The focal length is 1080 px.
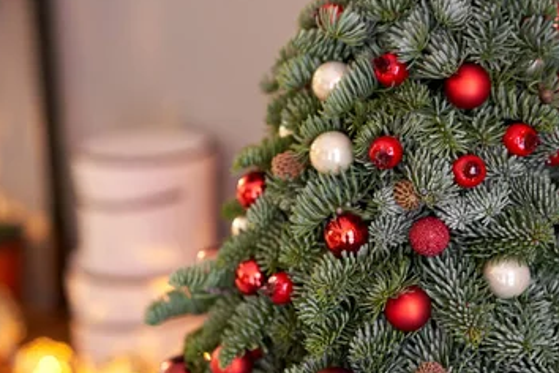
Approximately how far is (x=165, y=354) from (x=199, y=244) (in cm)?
17

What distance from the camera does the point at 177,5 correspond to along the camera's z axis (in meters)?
1.67

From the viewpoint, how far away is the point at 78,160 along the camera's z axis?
153 centimetres

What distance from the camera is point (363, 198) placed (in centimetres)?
83

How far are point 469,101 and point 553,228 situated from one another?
12 centimetres

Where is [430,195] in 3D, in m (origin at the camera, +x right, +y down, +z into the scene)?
(0.11, 0.01, 0.79)

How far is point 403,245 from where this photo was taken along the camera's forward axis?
2.72 feet

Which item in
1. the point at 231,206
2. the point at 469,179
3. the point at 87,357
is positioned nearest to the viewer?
the point at 469,179

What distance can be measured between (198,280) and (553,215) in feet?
1.00

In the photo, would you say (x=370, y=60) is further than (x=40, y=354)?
No

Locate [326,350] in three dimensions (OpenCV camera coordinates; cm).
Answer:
(4, 13, 83)

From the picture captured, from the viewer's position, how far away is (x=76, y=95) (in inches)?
74.5

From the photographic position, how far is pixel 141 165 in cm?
150

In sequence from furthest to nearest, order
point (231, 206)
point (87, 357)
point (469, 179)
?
1. point (87, 357)
2. point (231, 206)
3. point (469, 179)

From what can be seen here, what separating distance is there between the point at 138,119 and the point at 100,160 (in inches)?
11.2

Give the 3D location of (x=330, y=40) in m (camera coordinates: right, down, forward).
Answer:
(0.04, -0.12, 0.86)

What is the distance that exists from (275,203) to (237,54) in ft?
2.46

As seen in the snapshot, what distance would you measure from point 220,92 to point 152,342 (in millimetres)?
394

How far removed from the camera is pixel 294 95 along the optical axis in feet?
2.95

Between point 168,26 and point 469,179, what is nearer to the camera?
point 469,179

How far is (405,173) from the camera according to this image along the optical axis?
32.0 inches

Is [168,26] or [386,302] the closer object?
[386,302]

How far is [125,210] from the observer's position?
150 cm
